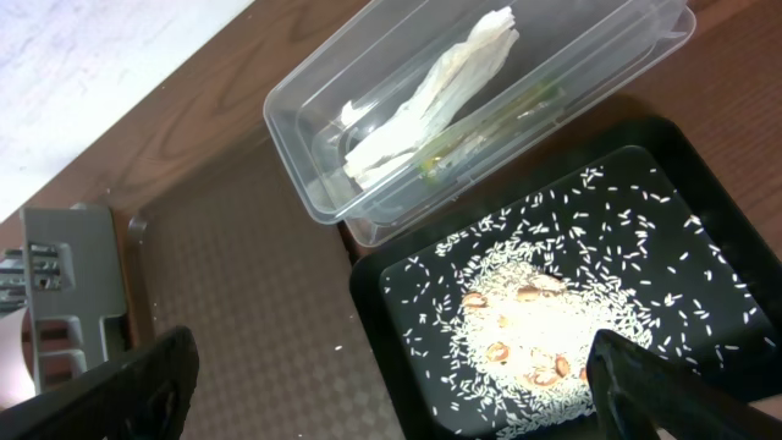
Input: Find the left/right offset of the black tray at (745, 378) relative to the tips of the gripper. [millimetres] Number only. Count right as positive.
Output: 230
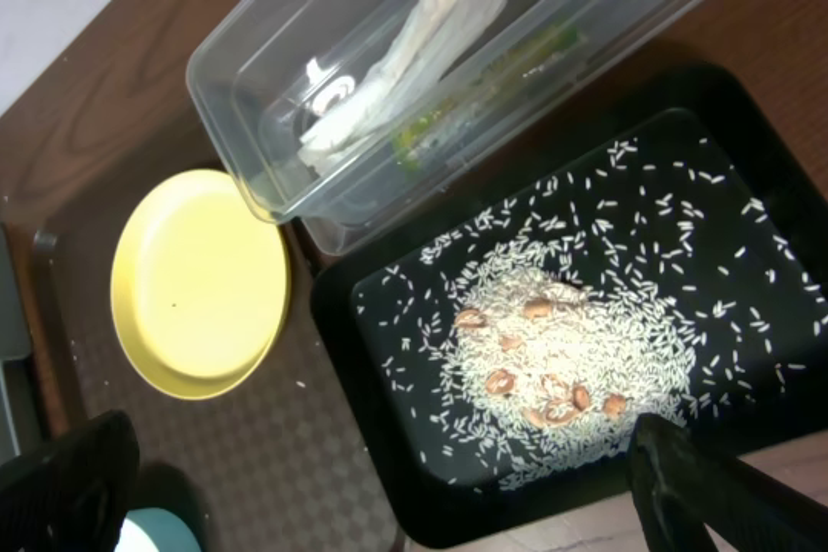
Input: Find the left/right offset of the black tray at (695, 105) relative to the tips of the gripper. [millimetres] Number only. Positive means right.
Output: 177
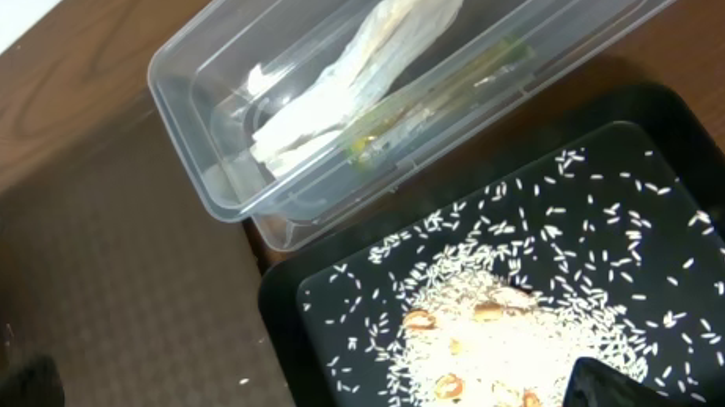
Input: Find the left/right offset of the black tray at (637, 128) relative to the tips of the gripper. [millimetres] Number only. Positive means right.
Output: 193
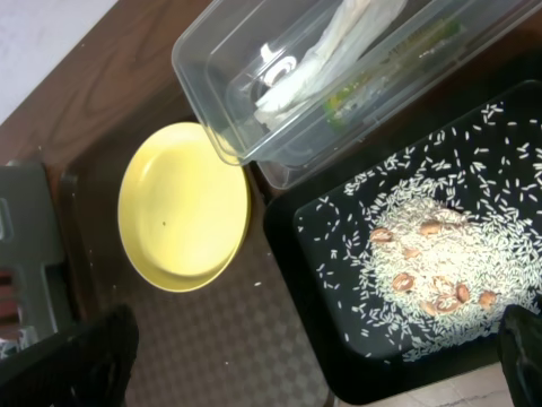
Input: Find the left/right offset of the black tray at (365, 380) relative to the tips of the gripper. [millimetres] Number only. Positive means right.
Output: 45
